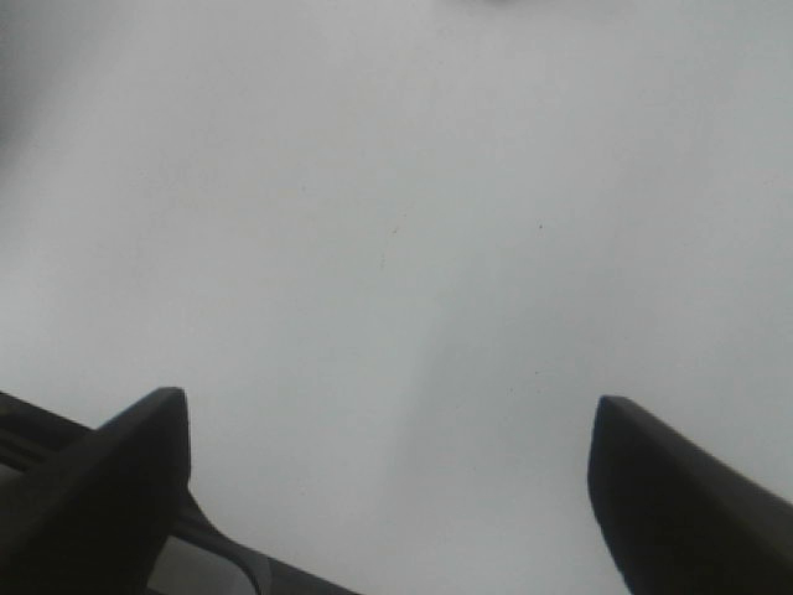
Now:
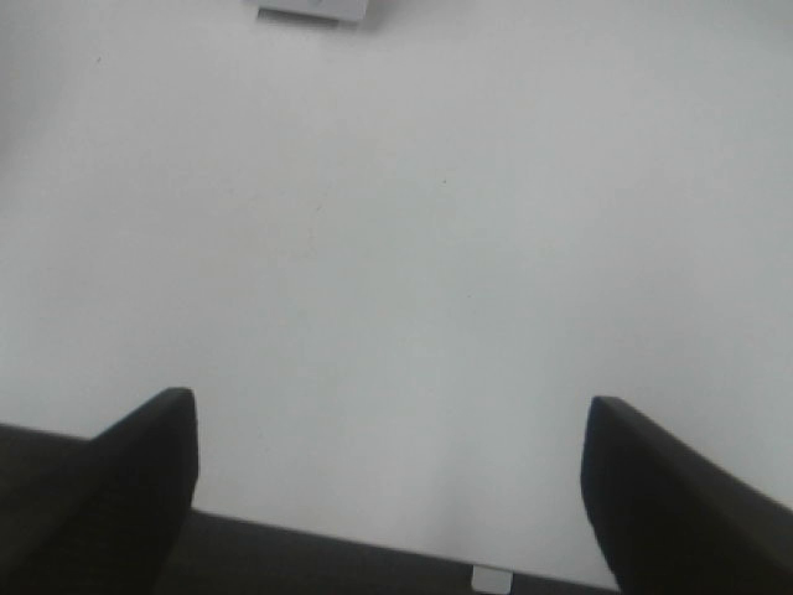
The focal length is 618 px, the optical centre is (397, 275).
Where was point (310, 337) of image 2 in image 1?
[360, 396]
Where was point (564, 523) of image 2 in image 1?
out of view
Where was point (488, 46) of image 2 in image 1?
[627, 66]
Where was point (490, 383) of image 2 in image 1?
[534, 484]
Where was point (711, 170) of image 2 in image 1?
out of view
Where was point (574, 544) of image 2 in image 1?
out of view
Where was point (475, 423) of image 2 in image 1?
[509, 523]
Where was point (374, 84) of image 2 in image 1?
[483, 93]
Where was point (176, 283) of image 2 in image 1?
[229, 304]
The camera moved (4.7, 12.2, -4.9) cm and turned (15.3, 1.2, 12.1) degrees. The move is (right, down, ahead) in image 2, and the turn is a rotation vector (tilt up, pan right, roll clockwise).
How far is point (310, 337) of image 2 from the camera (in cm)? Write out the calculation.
In image 1: (360, 396)
Lens distortion: small
Corrected for the turn = (360, 396) rotated by (-15.3, -1.2, -12.1) degrees = (390, 588)
Shift in y = 588 - 337 = 251 px
Pixels from centre = 588 - 275 = 313 px
Depth = (focal length · move down - pixels from centre · move ahead) / shift = (618 · 12.2 - 313 · (-4.9)) / 251 = (7539.6 - (-1533.7)) / 251 = 9073.3 / 251 = 36.1 cm
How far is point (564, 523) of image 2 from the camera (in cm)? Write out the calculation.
In image 1: out of view, so can't triangulate
Depth ≈ 32.1 cm
